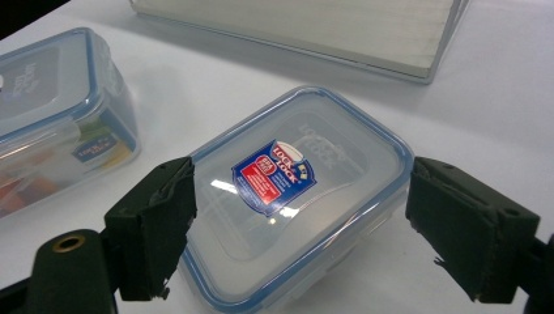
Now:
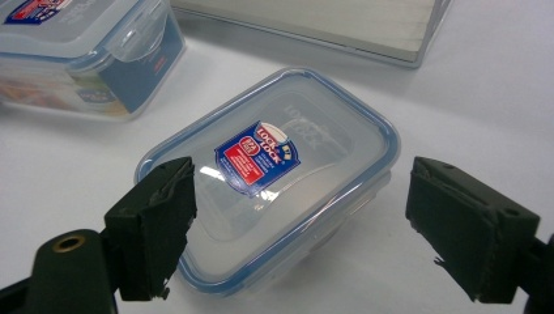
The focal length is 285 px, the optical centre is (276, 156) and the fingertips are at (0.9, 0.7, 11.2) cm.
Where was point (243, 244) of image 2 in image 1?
[261, 263]
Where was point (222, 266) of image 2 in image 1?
[241, 286]
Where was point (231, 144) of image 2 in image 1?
[248, 163]
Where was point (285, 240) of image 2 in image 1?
[303, 260]
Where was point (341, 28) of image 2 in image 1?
[352, 44]
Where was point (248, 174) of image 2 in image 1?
[265, 194]
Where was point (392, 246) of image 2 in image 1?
[408, 265]
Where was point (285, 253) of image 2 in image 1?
[303, 273]
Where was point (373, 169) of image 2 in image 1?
[389, 189]
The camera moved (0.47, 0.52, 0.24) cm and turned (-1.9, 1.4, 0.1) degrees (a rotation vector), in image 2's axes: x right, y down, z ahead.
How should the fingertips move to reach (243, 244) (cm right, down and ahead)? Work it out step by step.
In image 1: (261, 263)
Lens distortion: small
Corrected for the turn = (261, 263) rotated by (1.9, -1.4, -0.1) degrees = (254, 253)
Shift in x = 254 - 243 = 11 px
Pixels from centre = 254 - 276 = -22 px
Depth = (focal length * move right - pixels from centre * move ahead) / shift = (285 * 0.47 - (-22) * 0.24) / 11 = (133.95 - (-5.28)) / 11 = 139.23 / 11 = 12.7 cm
Right of the camera = (x - centre x) * depth / focal length = (243 - 276) * 12.7 / 285 = -1.5 cm
Down from the camera = (y - centre y) * depth / focal length = (244 - 156) * 12.7 / 285 = 3.9 cm
From the fingertips = (right, down, depth) - fingertips = (-1.5, 3.9, 12.7) - (0.9, 0.7, 11.2) = (-2.4, 3.2, 1.5) cm
Between the fingers? no
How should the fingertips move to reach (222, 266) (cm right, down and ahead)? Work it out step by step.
In image 1: (241, 286)
Lens distortion: small
Corrected for the turn = (241, 286) rotated by (1.9, -1.4, -0.1) degrees = (235, 275)
Shift in x = 235 - 222 = 13 px
Pixels from centre = 235 - 276 = -41 px
Depth = (focal length * move right - pixels from centre * move ahead) / shift = (285 * 0.47 - (-41) * 0.24) / 13 = (133.95 - (-9.84)) / 13 = 143.79 / 13 = 11.1 cm
Right of the camera = (x - centre x) * depth / focal length = (222 - 276) * 11.1 / 285 = -2.1 cm
Down from the camera = (y - centre y) * depth / focal length = (266 - 156) * 11.1 / 285 = 4.3 cm
From the fingertips = (right, down, depth) - fingertips = (-2.1, 4.3, 11.1) - (0.9, 0.7, 11.2) = (-3.0, 3.6, -0.1) cm
Between the fingers? no
